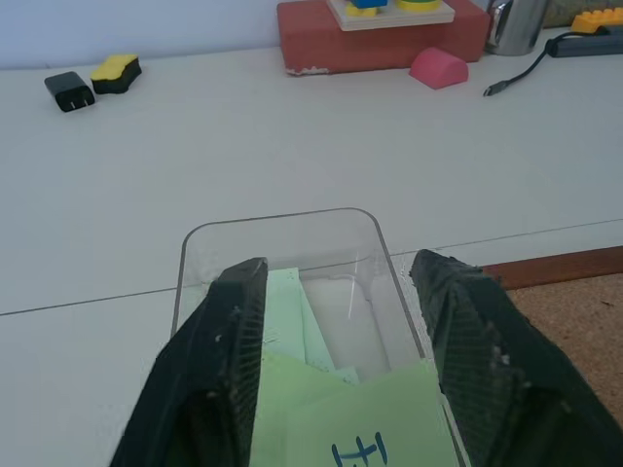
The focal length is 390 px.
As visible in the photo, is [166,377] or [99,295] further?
[99,295]

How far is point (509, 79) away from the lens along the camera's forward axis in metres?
0.449

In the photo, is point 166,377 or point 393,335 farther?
point 393,335

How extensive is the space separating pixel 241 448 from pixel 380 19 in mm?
447

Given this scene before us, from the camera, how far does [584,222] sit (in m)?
0.270

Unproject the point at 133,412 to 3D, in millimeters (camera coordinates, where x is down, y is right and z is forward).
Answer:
(28, -28, 60)

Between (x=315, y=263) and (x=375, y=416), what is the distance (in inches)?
4.10

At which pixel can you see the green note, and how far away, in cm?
(369, 428), 17.2 cm

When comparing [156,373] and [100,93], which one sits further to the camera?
[100,93]

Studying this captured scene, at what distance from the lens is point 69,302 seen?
238 mm

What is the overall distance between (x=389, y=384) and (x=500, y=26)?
491 mm

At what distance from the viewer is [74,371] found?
0.673 ft

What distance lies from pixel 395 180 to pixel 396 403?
0.601 ft

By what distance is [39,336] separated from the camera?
222mm

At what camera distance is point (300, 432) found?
6.77 inches

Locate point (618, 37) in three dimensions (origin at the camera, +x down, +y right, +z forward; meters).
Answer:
(-0.263, 0.401, 0.490)

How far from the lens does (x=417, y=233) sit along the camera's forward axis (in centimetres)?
26.7

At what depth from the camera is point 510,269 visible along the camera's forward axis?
8.96 inches
